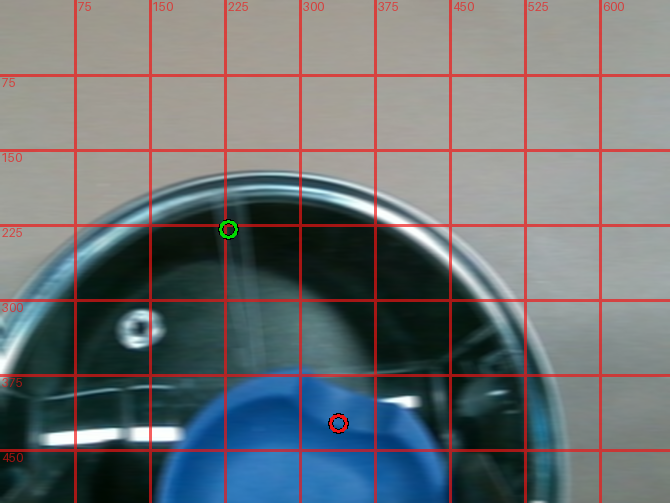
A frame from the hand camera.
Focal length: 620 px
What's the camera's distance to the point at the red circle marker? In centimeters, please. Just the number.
12.9
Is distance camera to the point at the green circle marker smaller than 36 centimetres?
yes
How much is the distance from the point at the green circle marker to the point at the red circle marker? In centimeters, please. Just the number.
9.9
